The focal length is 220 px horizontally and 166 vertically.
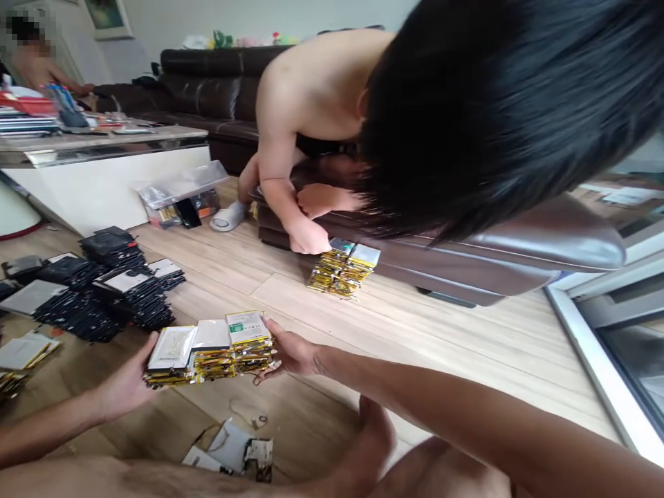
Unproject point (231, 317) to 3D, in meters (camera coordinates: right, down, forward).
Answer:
(-0.185, 0.172, 0.373)

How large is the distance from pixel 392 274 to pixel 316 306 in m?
0.297

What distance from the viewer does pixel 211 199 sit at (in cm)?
88.6

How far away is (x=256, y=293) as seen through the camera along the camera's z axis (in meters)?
0.612

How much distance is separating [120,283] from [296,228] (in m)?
0.360

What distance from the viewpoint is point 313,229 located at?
45.7cm

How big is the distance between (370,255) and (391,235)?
0.279 metres

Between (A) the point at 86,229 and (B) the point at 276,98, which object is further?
(A) the point at 86,229

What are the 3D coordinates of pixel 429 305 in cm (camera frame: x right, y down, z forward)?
(28.1, 22.7, 74.6)

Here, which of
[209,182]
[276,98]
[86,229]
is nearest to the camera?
[276,98]

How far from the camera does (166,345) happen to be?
30.3cm

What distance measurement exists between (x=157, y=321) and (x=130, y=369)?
0.578 ft

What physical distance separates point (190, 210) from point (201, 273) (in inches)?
15.77

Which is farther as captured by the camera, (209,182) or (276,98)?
(209,182)

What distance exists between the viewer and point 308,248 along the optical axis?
1.530 ft

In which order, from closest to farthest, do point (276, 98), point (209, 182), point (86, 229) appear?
point (276, 98) < point (86, 229) < point (209, 182)

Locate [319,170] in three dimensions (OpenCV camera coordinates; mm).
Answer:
(-40, -318, 670)

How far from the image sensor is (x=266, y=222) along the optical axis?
687mm

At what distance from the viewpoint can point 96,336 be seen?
360 millimetres

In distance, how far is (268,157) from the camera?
466mm

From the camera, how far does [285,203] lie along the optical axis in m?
0.476

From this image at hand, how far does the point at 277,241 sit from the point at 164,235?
0.473 m
